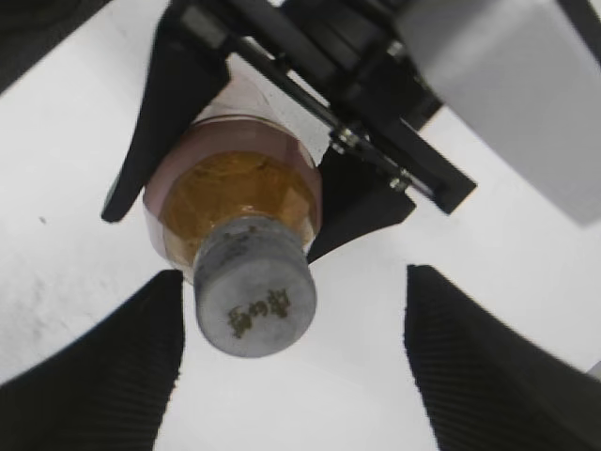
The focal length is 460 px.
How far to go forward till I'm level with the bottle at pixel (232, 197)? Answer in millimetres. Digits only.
26

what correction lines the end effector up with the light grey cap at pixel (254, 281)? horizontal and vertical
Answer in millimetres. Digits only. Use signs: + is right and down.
(-10, -14)

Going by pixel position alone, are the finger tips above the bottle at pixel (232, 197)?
no

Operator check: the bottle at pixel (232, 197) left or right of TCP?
left

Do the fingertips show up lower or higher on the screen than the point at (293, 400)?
higher

